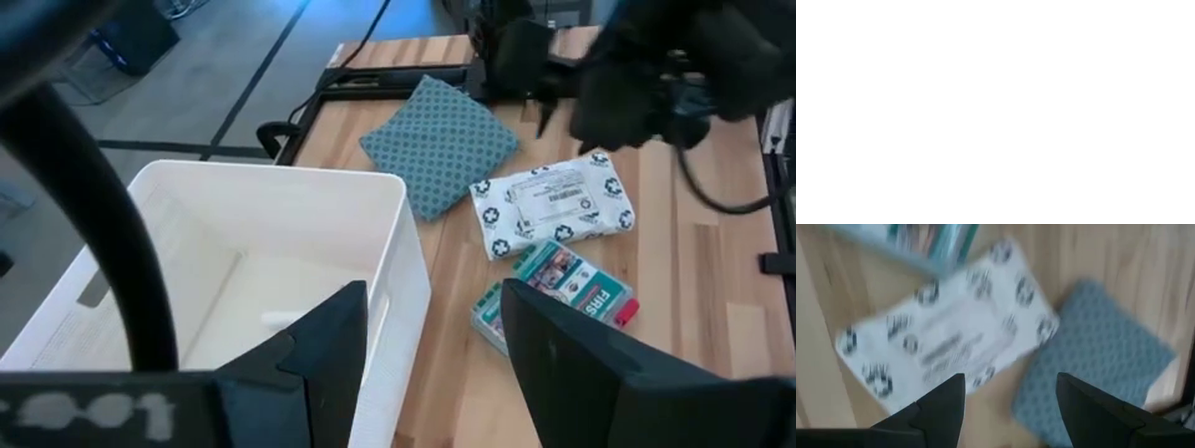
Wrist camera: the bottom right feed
Relative to the camera, is the white black-patterned pouch at pixel <947, 348> nearer than point <957, 411>? True or false?
Answer: false
What depth would a depth sensor at the camera report for point <914, 323>, in centimeters?
Answer: 19.7 cm
Checking: how far is point <863, 277> from my camera right now, in centimeters?
Answer: 20.6 cm
how far away is point <1026, 261> from the camera in this shot
(in centimeters)
Answer: 26.8 cm
